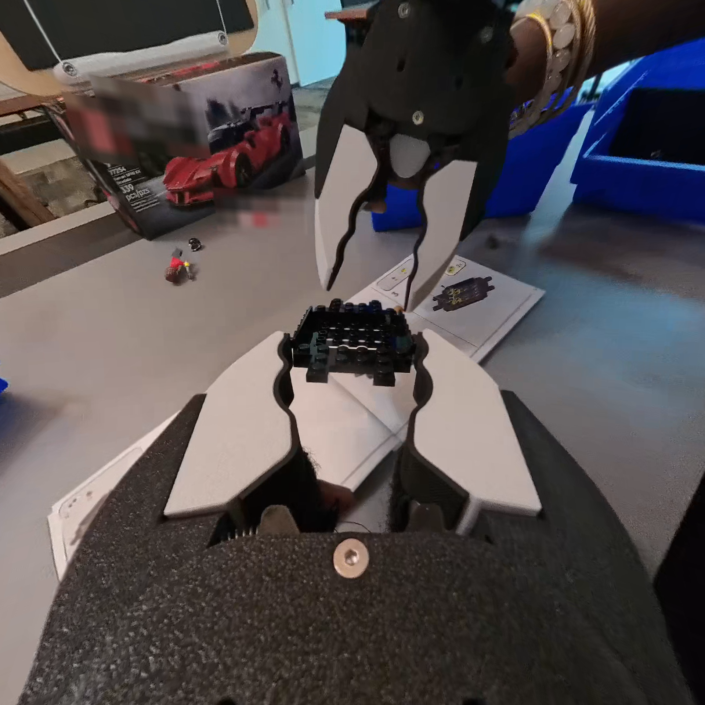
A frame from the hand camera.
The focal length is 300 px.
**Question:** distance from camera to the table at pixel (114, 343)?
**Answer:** The camera is 27.8 cm from the table at pixel (114, 343).

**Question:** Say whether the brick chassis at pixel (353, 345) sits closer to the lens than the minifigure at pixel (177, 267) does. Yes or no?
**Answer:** yes

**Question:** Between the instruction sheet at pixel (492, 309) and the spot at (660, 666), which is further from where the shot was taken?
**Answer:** It's the instruction sheet at pixel (492, 309).

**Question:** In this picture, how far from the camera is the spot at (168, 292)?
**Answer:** I'd say 32.0 cm.

